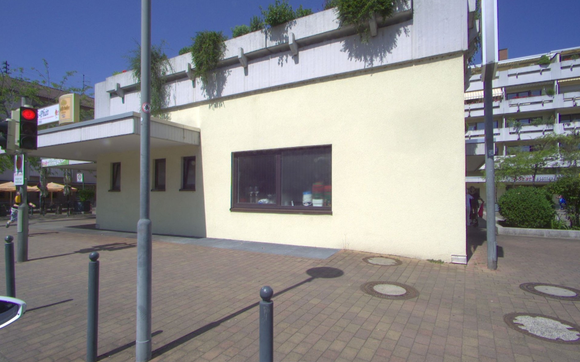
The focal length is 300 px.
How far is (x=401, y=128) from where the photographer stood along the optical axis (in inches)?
244

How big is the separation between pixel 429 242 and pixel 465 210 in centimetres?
87

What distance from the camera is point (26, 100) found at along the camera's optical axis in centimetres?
612

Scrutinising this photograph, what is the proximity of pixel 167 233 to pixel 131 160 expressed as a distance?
2.97 m

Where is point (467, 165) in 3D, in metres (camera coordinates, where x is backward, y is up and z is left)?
(-5.57, 0.27, -3.32)

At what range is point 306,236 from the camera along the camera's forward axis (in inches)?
280

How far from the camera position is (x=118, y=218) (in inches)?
417

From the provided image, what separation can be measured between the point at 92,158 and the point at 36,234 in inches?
163

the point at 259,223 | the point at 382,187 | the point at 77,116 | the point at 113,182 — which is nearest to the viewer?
the point at 382,187

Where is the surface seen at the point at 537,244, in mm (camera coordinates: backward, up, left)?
(-8183, -1692, -6829)

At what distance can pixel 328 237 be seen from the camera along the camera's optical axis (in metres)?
6.83

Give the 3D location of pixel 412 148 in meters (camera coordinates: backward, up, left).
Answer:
(-6.10, 0.63, -2.48)

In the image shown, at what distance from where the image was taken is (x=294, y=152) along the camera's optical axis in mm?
7517

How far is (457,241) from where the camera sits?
5629mm

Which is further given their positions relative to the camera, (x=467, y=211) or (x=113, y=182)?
(x=113, y=182)

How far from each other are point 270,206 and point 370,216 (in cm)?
255

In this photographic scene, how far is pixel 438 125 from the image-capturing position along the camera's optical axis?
19.3 feet

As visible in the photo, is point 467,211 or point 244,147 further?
point 244,147

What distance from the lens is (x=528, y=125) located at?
29346 mm

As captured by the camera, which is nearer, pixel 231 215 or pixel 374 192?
pixel 374 192

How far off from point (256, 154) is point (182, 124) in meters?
2.27

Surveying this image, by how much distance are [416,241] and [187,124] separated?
23.2ft

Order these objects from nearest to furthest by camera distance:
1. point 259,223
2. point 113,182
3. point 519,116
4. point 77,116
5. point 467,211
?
point 467,211
point 259,223
point 77,116
point 113,182
point 519,116
